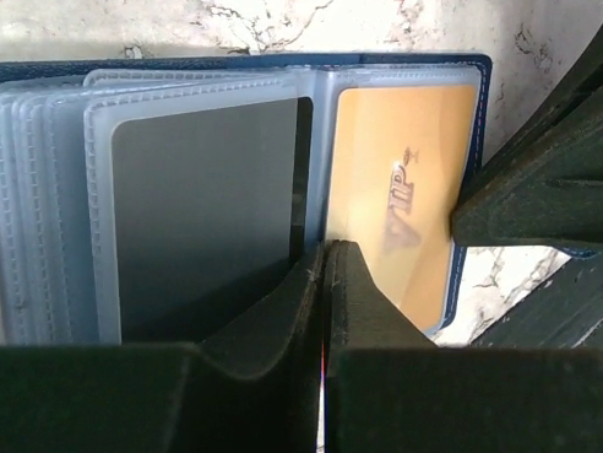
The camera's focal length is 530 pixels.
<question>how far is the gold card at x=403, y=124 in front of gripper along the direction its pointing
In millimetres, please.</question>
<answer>Approximately 29 millimetres</answer>
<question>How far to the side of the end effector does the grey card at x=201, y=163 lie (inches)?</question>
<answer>Left: 1.0 inches</answer>
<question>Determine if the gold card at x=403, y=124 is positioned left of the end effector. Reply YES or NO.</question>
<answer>NO</answer>
